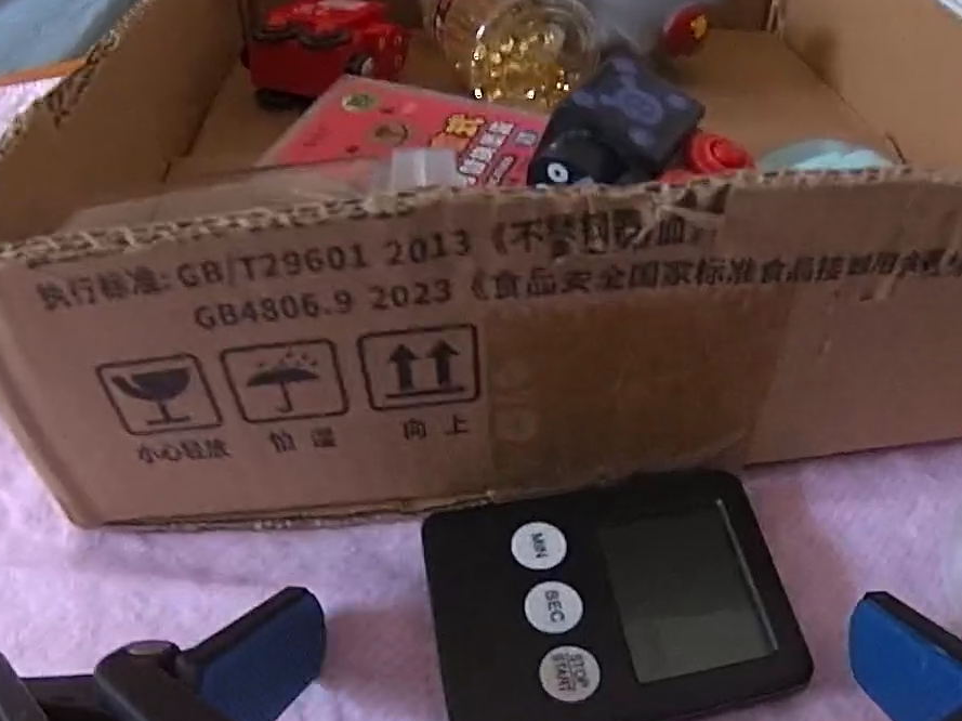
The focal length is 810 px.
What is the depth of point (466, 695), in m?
0.137
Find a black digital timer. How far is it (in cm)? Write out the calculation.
Location: (615, 608)
Edge pixels: (435, 642), (781, 581)
Size in the image = √((781 − 435)² + (642 − 581)²) = 351 px
Physical size ≈ 6.9 cm
Depth = focal length × physical size / size in the image = 810 × 6.9 / 351 = 15.9 cm
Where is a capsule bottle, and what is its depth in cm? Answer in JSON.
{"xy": [512, 27], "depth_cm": 24.3}
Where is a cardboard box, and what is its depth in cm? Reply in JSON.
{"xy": [598, 374], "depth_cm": 14.7}
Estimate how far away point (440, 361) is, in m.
0.137
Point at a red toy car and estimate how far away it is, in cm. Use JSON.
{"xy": [323, 43], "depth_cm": 23.7}
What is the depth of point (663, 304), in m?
0.137
